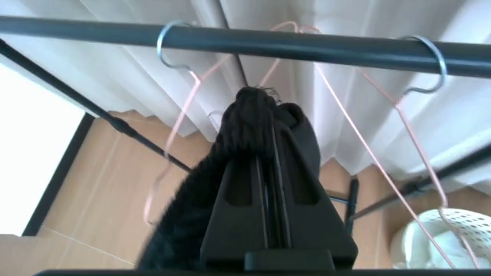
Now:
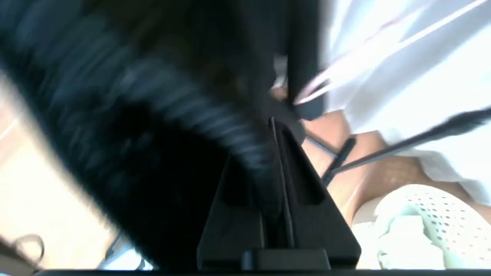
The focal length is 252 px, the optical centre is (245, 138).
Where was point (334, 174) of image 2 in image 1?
[352, 220]
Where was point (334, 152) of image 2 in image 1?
[344, 198]
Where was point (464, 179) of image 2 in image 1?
[469, 184]
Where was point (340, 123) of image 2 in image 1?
[337, 170]
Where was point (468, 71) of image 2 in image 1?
[413, 112]
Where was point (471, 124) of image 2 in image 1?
[420, 190]
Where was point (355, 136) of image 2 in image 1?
[356, 177]
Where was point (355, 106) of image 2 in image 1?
[342, 153]
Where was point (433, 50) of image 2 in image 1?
[375, 112]
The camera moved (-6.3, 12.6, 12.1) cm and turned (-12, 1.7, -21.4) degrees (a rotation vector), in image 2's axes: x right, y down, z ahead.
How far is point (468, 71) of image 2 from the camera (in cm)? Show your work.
Match in image 1: (413, 112)
Lens distortion: small
With the camera's turn undone = (413, 112) rotated by (12, -1.7, 21.4) degrees = (413, 122)
Parallax in x = 413 - 468 = -55 px
Pixels from centre = 413 - 245 = 168 px
Depth = (focal length × move right - pixels from centre × move ahead) / parallax = (252 × (-6.3) - 168 × 12.1) / (-55) = (-1587.6 - 2032.8) / (-55) = -3620.4 / (-55) = 65.8 cm
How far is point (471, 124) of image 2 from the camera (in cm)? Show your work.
Match in image 1: (420, 190)
Lens distortion: small
With the camera's turn undone = (420, 190) rotated by (12, -1.7, 21.4) degrees = (382, 192)
Parallax in x = 382 - 471 = -89 px
Pixels from centre = 382 - 245 = 137 px
Depth = (focal length × move right - pixels from centre × move ahead) / parallax = (252 × (-6.3) - 137 × 12.1) / (-89) = (-1587.6 - 1657.7) / (-89) = -3245.3 / (-89) = 36.5 cm
